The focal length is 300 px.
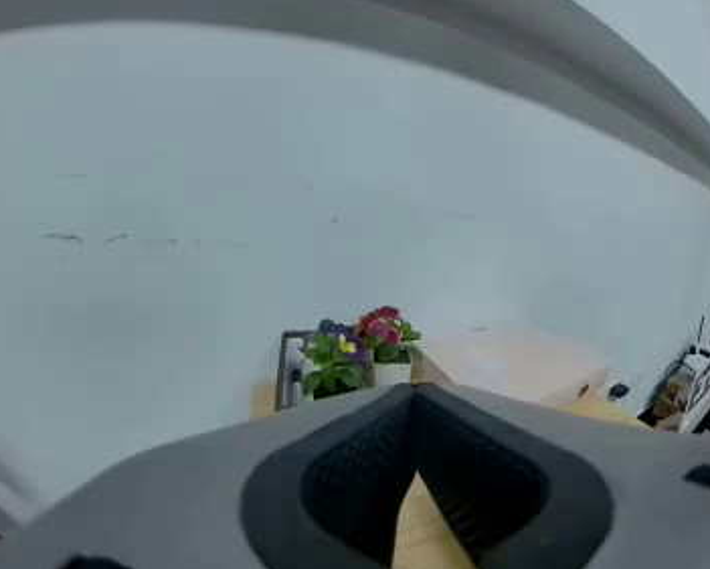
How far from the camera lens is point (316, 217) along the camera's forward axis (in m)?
0.50

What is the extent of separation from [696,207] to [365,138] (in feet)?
5.30

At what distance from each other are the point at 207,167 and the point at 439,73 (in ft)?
1.42

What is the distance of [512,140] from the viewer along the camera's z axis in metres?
0.54

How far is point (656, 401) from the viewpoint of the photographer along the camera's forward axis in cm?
116.5

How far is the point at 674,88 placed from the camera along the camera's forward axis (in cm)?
43.6

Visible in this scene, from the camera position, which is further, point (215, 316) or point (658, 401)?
point (658, 401)

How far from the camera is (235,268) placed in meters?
0.49

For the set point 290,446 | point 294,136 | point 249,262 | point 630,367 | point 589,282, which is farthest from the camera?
point 630,367

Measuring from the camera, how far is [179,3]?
336mm

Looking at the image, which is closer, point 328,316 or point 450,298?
point 328,316

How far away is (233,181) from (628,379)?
61.57 inches

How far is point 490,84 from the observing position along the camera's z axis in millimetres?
488

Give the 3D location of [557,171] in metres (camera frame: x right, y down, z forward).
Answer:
(0.474, -0.261, 0.587)

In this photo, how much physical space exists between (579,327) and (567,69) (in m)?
0.73

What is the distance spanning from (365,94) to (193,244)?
1.210 ft

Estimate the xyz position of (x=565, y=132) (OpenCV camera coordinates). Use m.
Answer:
(0.498, -0.357, 0.562)

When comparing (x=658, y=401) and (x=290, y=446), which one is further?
(x=658, y=401)

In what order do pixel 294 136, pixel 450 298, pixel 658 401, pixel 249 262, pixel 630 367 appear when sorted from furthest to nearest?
pixel 658 401, pixel 630 367, pixel 450 298, pixel 249 262, pixel 294 136

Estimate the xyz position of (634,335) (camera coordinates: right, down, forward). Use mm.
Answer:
(1069, 243, 903)

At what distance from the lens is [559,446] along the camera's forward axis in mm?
64

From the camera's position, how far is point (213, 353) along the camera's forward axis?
1.725 ft

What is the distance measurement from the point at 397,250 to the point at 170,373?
0.46m
